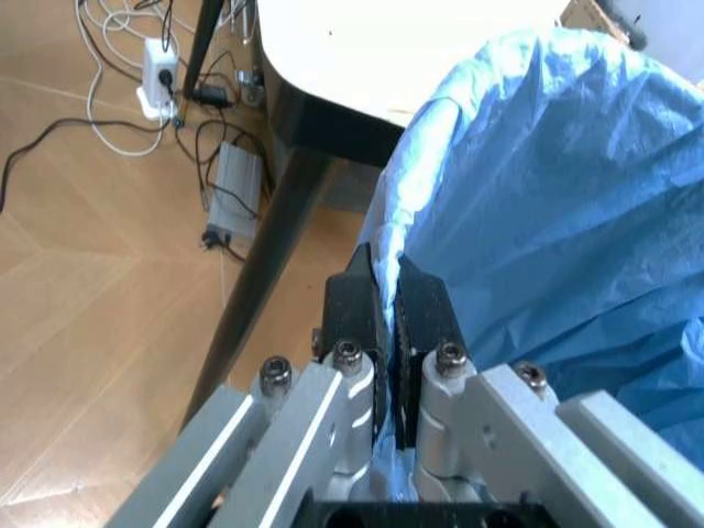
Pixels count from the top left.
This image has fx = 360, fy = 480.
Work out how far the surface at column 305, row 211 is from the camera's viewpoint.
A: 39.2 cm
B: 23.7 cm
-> A
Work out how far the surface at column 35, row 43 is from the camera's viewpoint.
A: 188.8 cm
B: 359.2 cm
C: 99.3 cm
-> C
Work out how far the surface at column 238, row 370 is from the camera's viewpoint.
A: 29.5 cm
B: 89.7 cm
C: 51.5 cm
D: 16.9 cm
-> B
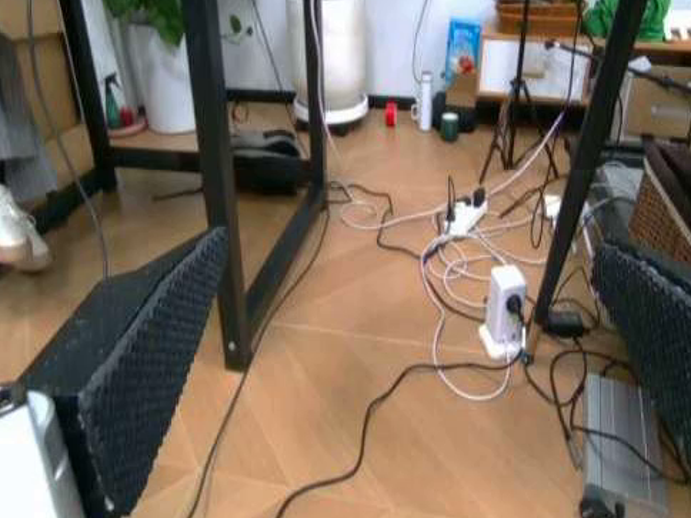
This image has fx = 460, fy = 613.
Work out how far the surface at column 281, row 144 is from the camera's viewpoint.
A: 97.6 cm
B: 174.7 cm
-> B
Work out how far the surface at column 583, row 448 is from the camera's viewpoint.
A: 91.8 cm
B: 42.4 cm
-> A
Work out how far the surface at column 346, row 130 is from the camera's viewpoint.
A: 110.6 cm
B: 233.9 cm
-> B
